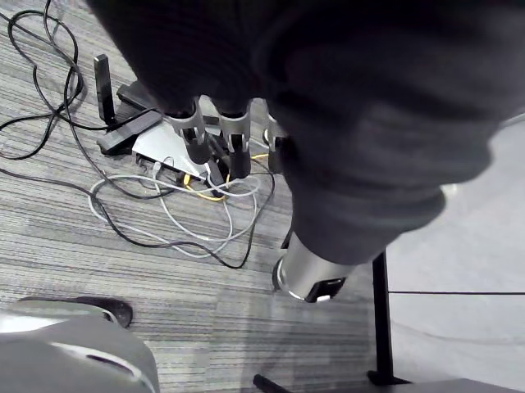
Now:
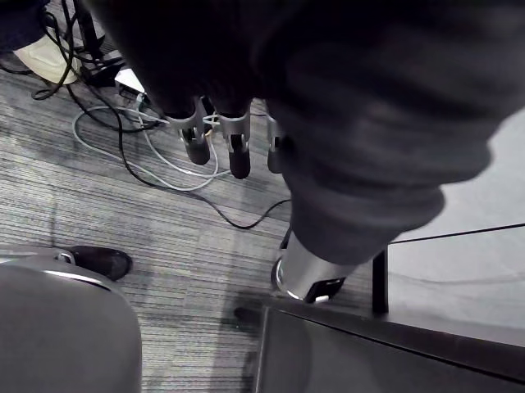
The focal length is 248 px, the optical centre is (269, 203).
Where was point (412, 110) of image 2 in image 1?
on the gripper
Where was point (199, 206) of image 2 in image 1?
[216, 272]
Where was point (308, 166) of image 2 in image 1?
on the gripper
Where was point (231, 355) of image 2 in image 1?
out of view
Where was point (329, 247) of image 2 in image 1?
on the gripper
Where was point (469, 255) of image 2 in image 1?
[469, 315]
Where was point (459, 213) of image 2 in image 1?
[458, 273]
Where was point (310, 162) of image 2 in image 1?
on the gripper
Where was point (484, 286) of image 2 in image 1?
[483, 347]
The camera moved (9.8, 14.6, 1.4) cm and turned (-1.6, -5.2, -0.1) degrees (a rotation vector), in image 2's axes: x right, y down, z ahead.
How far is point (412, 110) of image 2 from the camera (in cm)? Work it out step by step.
In image 1: it moves with the camera, so can't triangulate
Depth by eye ≈ 5.0 cm
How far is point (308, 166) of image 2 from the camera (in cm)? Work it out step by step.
In image 1: it moves with the camera, so can't triangulate
Depth by eye ≈ 7.7 cm
